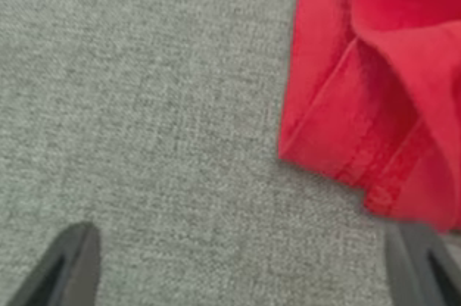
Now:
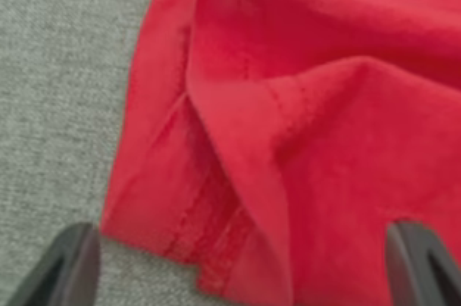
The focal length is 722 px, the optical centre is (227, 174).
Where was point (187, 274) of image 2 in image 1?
[353, 197]
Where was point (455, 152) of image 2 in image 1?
out of view
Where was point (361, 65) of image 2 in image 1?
out of view
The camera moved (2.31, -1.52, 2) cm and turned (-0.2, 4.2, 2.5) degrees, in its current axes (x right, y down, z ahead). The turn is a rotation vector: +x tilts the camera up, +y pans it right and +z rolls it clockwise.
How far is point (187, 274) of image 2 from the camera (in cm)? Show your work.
In image 1: (353, 197)
Lens distortion: small
Corrected for the turn = (353, 197) rotated by (0.2, -4.2, -2.5) degrees = (300, 190)
Shift in x = 300 − 187 = 113 px
Pixels from centre = 300 − 227 = 73 px
Depth = (focal length × move right − pixels from centre × move ahead) / shift = (722 × 2.31 − 73 × 2) / 113 = (1667.82 − 146) / 113 = 1521.82 / 113 = 13.5 cm
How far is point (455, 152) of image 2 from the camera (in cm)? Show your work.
In image 1: out of view, so can't triangulate
Depth by eye ≈ 13.4 cm
